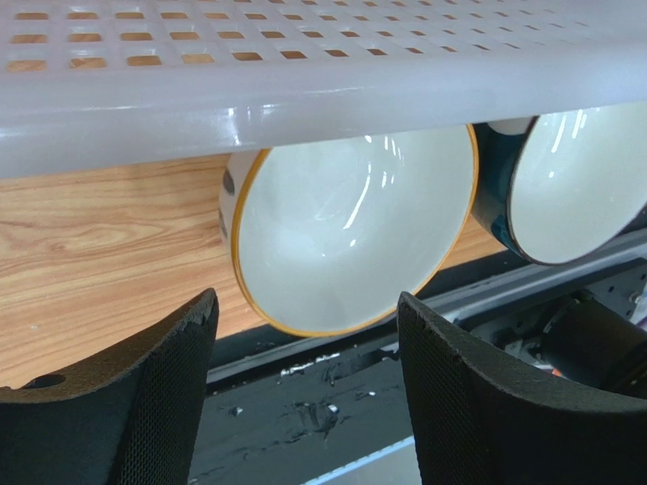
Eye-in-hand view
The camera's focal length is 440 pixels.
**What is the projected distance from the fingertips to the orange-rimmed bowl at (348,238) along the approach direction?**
about 53 millimetres

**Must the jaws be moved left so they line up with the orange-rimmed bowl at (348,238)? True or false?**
false

